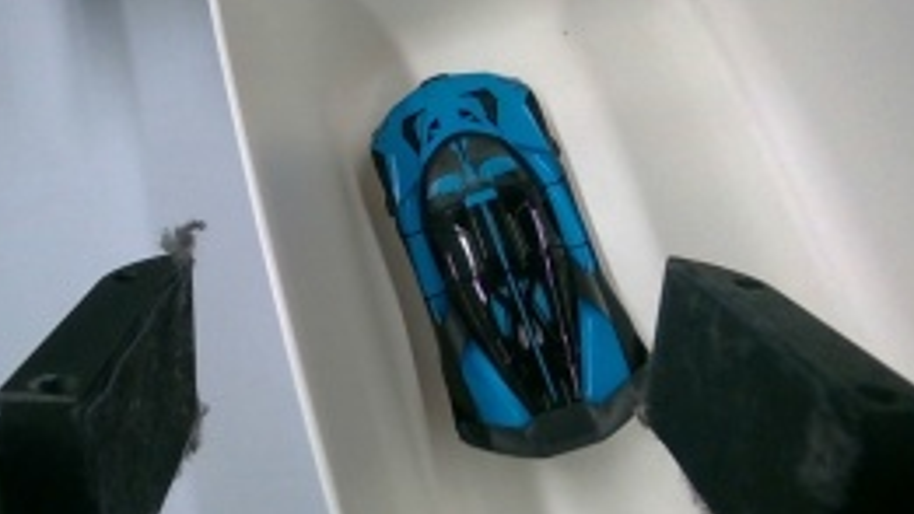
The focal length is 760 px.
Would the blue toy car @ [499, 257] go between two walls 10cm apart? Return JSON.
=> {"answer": true}
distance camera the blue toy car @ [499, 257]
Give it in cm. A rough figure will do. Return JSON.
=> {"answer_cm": 26}
